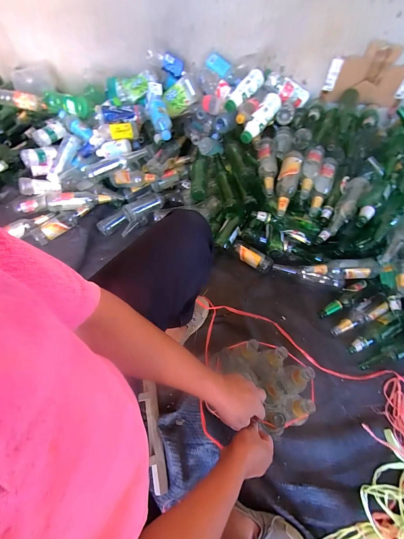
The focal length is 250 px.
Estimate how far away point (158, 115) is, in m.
0.950
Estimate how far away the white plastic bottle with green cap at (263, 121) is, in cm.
90.1
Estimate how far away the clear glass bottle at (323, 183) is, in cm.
91.4
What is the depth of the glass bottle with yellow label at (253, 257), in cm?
99.4
